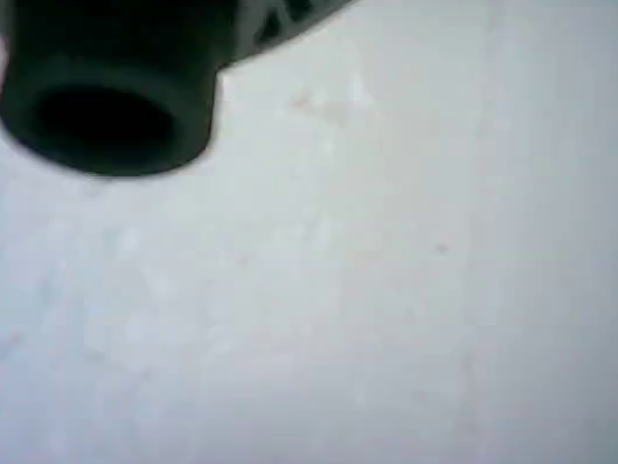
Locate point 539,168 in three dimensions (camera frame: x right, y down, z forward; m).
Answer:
(0.094, -0.026, 0.215)

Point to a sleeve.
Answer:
(105, 109)

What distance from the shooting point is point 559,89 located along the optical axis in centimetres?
20.4

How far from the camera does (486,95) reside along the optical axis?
0.678 ft

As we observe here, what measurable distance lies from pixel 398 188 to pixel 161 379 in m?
0.144

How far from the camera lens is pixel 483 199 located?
221 mm

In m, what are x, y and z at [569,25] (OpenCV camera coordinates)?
(0.099, -0.078, 0.196)

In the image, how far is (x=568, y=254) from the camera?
0.747 feet

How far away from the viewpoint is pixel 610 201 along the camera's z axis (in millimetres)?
219

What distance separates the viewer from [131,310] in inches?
9.74

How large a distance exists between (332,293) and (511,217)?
8.4cm

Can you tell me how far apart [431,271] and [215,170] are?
104 millimetres

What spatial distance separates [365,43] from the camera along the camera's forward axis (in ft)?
0.664

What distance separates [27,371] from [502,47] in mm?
258

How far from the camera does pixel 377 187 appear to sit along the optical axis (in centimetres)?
22.2
